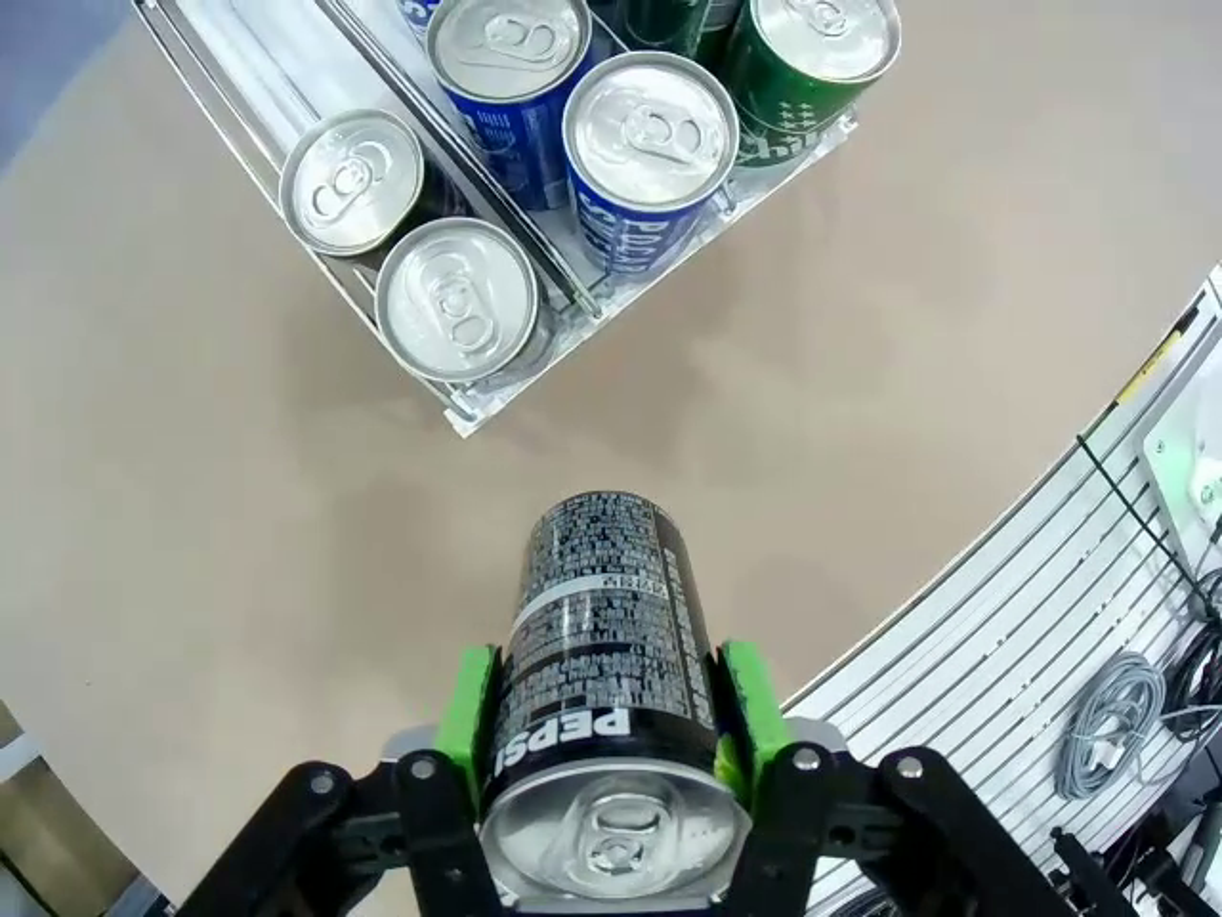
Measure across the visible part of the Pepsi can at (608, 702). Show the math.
Actual span ≈ 4.1 cm
Endpoints: (497, 702), (713, 702)
Span in the image = 713 - 497 = 216 px
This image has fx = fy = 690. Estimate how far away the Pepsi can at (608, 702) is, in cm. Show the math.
Distance from the camera = focal length · actual span / span in the image = 690 · 4.1 / 216 = 13.1 cm
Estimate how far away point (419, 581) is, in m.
0.346
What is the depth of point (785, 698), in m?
0.356
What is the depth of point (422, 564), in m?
0.345
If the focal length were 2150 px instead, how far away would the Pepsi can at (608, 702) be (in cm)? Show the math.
Distance from the camera = focal length · actual span / span in the image = 2150 · 4.1 / 216 = 40.8 cm
